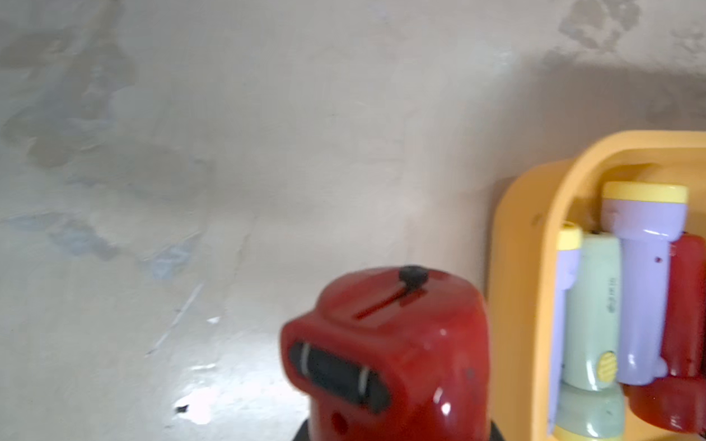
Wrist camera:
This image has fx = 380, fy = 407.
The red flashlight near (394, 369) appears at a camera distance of 5 centimetres.
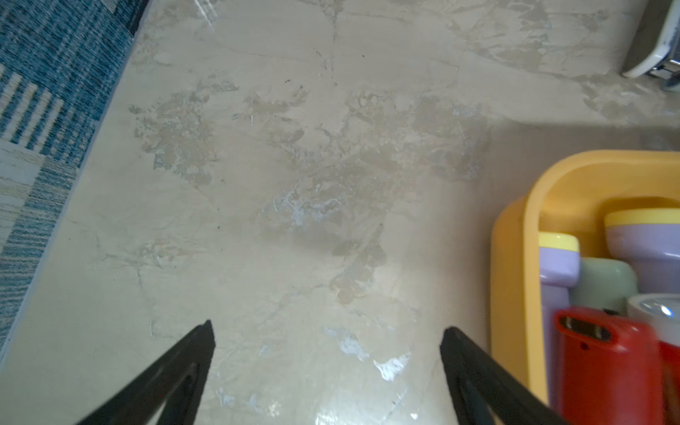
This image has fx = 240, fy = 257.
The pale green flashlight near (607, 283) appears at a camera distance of 15 centimetres.
